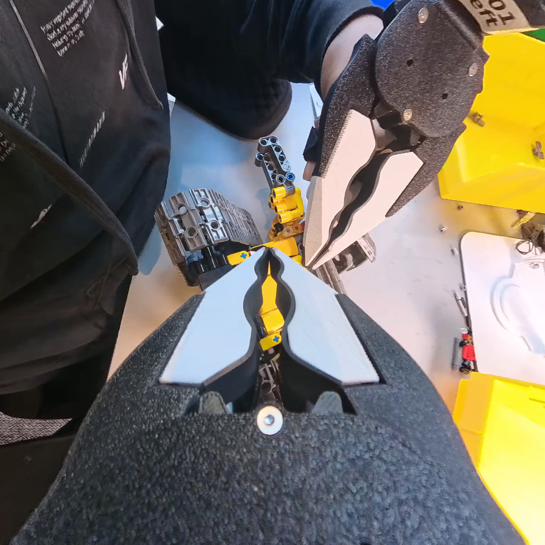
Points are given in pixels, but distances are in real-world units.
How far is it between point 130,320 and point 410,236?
37.5 cm

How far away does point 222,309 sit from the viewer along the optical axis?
0.087 m

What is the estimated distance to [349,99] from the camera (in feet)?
0.429

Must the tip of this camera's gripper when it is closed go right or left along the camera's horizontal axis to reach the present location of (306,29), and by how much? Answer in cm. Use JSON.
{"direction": "right", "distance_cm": 2.8}

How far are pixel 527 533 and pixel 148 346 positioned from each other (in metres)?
0.512

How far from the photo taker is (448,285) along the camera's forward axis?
1.093ft

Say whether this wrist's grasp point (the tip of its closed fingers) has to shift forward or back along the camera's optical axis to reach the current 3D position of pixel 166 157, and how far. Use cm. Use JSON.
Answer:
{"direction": "forward", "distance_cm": 7.9}

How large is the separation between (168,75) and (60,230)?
245mm

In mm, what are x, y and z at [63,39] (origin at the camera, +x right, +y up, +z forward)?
(-116, 129, 127)

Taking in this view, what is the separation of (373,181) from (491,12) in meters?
0.086

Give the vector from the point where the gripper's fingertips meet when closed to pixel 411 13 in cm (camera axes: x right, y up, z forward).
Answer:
(7.1, 11.8, -3.5)

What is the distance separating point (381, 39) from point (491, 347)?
40.0cm

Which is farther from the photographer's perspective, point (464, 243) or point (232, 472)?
point (464, 243)

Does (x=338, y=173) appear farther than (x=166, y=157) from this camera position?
No

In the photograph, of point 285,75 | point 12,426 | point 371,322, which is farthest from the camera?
point 12,426

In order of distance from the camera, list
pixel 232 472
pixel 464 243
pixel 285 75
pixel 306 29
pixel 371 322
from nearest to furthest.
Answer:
pixel 232 472, pixel 371 322, pixel 306 29, pixel 285 75, pixel 464 243

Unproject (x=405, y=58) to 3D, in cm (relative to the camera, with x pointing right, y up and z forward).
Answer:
(7.2, 11.6, 12.4)

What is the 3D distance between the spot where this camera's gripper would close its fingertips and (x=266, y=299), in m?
0.036

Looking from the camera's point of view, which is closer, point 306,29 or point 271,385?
point 271,385

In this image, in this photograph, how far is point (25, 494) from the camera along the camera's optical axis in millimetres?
231

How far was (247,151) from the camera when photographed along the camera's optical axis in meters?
0.299

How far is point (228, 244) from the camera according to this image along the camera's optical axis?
0.163m

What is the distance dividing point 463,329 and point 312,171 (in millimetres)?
330

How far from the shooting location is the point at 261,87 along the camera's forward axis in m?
0.298

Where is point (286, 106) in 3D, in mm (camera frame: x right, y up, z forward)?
(19, 227, 314)

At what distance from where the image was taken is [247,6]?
0.712 feet

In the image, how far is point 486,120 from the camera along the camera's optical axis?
1.382 feet
